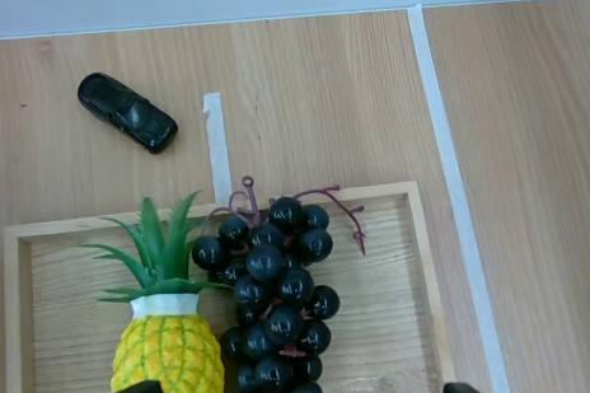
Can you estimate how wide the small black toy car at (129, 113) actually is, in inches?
The small black toy car at (129, 113): about 1.0 inches.
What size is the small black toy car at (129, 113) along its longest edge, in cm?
7.0 centimetres, roughly.
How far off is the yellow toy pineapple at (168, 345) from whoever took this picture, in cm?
Roughly 25.7 centimetres from the viewpoint.
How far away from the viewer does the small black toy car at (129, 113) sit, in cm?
Depth: 32.7 centimetres.
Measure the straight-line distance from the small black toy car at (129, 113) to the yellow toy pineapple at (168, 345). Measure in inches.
About 6.6 inches.
